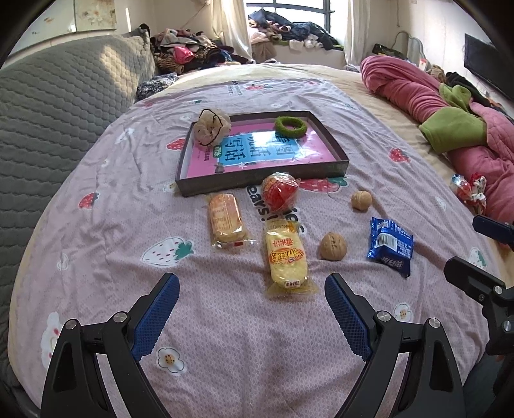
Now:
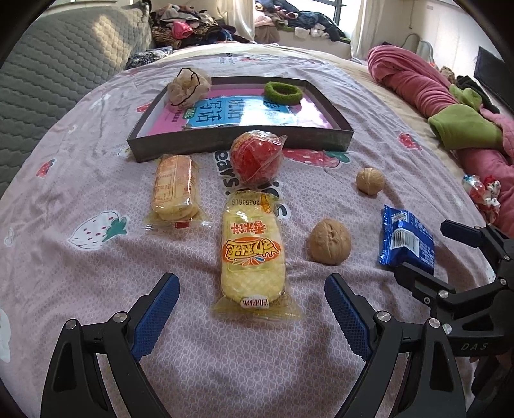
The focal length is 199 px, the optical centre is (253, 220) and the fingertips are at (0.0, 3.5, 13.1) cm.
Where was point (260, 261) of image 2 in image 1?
[293, 261]
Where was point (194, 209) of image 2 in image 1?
[244, 233]
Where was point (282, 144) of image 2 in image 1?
[298, 184]
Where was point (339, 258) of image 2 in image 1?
[339, 256]
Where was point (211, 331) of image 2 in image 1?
[266, 306]
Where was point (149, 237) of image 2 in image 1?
[216, 253]
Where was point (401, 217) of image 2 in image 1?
[383, 224]
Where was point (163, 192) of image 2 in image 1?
[222, 223]
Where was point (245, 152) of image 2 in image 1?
[274, 192]
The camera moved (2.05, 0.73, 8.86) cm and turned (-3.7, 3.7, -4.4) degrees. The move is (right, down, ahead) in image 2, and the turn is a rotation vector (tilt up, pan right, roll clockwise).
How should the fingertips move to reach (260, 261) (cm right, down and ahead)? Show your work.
Same point in image 1: (293, 261)
Lens distortion: small
With the camera's turn undone = (293, 261) rotated by (3.7, -3.7, 4.4) degrees = (277, 250)
Parallax in x = 277 - 260 = 17 px
Pixels from centre = 277 - 253 = 24 px
Depth = (focal length * move right - pixels from centre * move ahead) / parallax = (199 * 2.05 - 24 * 8.86) / 17 = (407.95 - 212.64) / 17 = 195.31 / 17 = 11.5 cm
Right of the camera = (x - centre x) * depth / focal length = (260 - 253) * 11.5 / 199 = 0.4 cm
Down from the camera = (y - centre y) * depth / focal length = (261 - 220) * 11.5 / 199 = 2.4 cm
From the fingertips = (right, down, depth) - fingertips = (0.4, 2.4, 11.5) - (0.0, 3.5, 13.1) = (0.4, -1.1, -1.6) cm
Would the fingertips close on that exact spot? maybe
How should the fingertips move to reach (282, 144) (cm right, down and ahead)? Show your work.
Same point in image 1: (298, 184)
Lens distortion: too large to triangulate
Depth ~ 15.3 cm
Right of the camera ~ 2.3 cm
Down from the camera ~ -6.2 cm
From the fingertips = (right, down, depth) - fingertips = (2.3, -6.2, 15.3) - (0.0, 3.5, 13.1) = (2.3, -9.7, 2.2) cm
Would the fingertips close on that exact spot? no
